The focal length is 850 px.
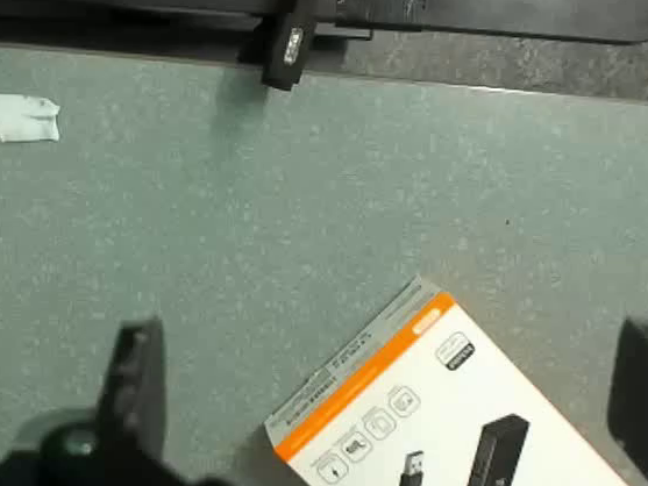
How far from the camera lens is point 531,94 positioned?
20.22 inches

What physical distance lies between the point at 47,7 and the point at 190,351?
0.712 feet

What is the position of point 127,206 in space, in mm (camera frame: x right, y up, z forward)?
(-112, 21, 478)

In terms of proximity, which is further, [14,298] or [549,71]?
[549,71]

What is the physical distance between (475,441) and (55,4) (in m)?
0.342

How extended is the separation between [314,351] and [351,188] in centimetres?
9.8

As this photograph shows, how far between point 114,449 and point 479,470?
400 mm

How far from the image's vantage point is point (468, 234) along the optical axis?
0.516 metres

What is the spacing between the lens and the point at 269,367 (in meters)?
0.503

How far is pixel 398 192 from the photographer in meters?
0.505

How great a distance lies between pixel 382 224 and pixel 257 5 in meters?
0.144

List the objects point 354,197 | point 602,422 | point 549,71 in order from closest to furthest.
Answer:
point 354,197 < point 602,422 < point 549,71

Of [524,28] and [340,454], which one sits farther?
[524,28]

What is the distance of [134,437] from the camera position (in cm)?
12.0

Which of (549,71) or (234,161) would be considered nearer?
(234,161)

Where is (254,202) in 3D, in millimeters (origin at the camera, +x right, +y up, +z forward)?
(-41, 23, 491)

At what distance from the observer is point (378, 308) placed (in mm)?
511

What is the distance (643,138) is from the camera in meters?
0.527

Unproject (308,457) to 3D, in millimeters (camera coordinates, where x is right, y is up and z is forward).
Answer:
(-9, -117, 466)

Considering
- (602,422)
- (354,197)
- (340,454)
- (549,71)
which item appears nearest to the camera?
(340,454)

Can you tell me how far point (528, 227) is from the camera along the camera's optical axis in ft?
1.711

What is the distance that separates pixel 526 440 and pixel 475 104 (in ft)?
0.628

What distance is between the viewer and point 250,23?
503mm
